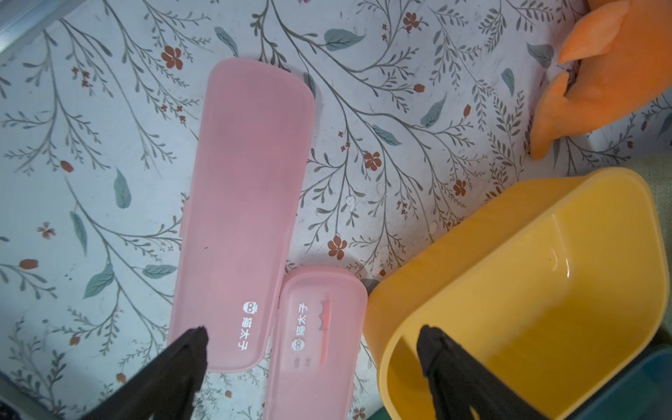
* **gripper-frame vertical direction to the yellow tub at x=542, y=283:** down
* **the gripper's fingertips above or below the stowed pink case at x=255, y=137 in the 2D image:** below
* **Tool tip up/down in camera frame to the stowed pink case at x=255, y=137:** up
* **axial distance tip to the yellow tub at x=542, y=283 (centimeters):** 12.0
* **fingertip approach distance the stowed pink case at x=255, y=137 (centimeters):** 12.0
